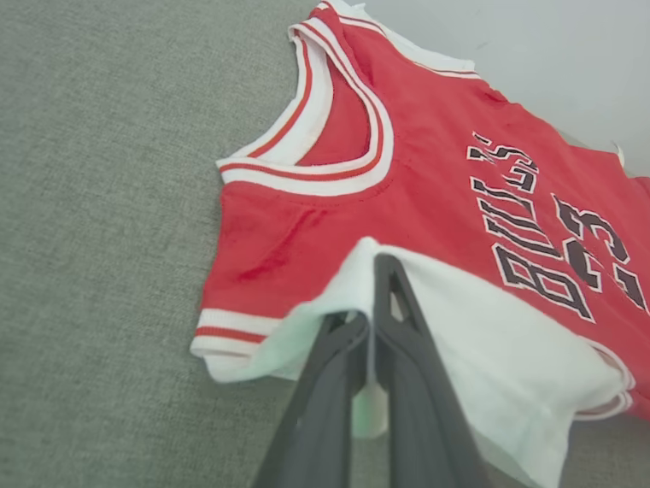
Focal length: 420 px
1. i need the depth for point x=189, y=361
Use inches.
It's 6.0 in away.
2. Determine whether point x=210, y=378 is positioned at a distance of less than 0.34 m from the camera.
Yep
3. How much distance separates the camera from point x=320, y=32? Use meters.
Maybe 0.291 m.
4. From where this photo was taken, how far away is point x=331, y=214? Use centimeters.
The camera is 20.6 cm from point x=331, y=214.
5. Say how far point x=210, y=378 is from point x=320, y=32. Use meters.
About 0.241 m, straight-line.
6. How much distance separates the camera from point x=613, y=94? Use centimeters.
Close to 61.8 cm.
